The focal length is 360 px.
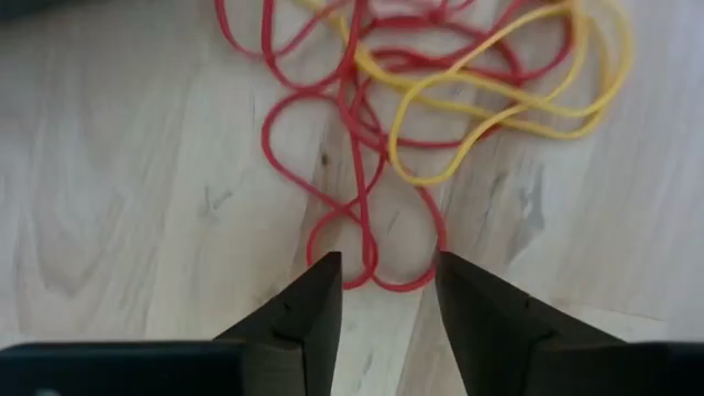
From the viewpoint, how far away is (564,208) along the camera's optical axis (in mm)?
131

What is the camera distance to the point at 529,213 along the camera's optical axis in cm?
13.0

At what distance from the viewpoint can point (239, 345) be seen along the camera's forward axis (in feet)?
0.12

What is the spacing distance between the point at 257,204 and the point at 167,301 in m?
0.05

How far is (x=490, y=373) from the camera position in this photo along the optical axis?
7.3 cm

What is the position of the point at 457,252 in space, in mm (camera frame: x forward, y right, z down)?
(130, 37, 18)

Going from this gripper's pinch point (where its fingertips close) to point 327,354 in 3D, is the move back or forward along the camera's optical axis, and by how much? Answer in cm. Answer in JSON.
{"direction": "back", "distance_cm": 3.0}

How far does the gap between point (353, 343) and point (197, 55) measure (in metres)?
0.12

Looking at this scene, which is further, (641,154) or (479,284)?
(641,154)

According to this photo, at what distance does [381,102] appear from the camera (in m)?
0.12

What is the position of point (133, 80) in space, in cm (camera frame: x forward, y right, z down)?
(11.7, -7.3, -4.0)

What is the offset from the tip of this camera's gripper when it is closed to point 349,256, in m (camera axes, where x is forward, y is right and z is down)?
(0.018, -0.012, 0.000)

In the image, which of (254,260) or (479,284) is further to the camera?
(254,260)

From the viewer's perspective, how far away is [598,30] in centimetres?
12.3

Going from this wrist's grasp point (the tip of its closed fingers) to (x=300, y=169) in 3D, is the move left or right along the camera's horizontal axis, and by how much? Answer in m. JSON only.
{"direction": "left", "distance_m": 0.029}

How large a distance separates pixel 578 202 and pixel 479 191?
0.04 meters

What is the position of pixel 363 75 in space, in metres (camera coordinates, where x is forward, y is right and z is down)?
(0.120, 0.003, -0.043)

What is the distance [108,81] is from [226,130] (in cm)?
4.1

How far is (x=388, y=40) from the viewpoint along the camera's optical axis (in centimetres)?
11.9

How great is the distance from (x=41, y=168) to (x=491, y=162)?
0.508ft

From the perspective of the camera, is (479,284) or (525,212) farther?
(525,212)

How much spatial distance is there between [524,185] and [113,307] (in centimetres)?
15.4

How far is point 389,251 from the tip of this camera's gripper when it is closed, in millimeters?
19

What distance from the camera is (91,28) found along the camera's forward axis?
114 millimetres

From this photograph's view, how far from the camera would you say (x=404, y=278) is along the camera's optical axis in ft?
0.43
